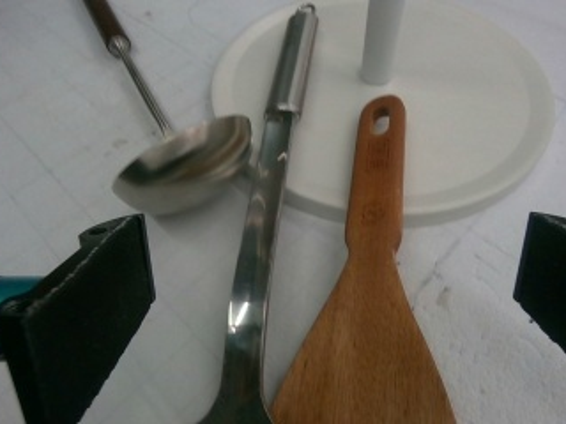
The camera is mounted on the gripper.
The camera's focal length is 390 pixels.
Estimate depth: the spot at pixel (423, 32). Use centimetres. ~26.0 centimetres
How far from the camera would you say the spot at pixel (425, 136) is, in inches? ~8.2 inches
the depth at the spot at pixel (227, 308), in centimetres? ~17.3 centimetres
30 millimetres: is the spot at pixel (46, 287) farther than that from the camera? Yes
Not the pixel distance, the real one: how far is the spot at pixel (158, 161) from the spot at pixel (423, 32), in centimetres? ~20.8 centimetres
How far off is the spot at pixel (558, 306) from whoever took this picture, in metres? ~0.079 metres
